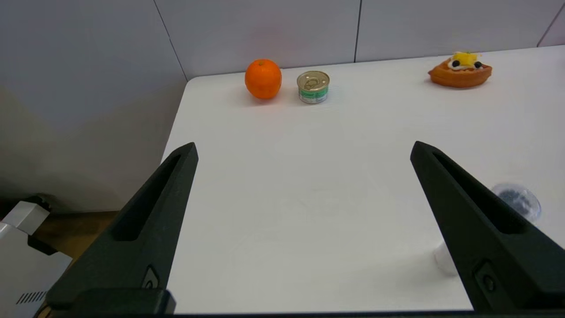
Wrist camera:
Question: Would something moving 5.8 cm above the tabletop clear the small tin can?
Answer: yes

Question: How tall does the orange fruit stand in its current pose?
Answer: 7.4 cm

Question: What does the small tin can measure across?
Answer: 5.8 cm

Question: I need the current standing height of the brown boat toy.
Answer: 5.2 cm

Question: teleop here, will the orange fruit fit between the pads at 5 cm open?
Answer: no

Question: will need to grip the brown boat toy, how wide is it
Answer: 6.7 cm

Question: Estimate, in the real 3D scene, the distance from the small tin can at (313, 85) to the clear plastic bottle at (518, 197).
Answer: 39.5 cm

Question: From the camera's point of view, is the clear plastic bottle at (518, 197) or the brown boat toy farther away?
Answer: the brown boat toy

